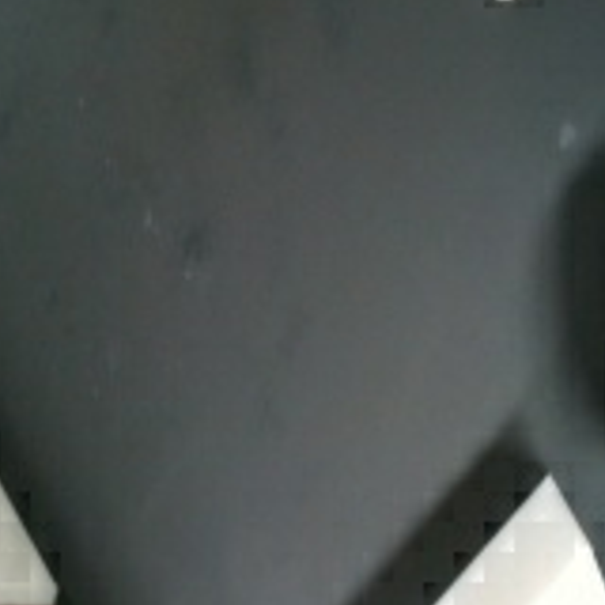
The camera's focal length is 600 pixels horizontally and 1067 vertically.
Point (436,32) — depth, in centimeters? 18.7 centimeters
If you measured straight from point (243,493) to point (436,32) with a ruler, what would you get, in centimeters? 10.7 centimeters
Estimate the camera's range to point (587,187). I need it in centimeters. 19.5 centimeters
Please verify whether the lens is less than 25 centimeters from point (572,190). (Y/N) Y
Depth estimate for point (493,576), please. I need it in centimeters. 20.0 centimeters
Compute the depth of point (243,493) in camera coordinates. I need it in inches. 8.2 inches
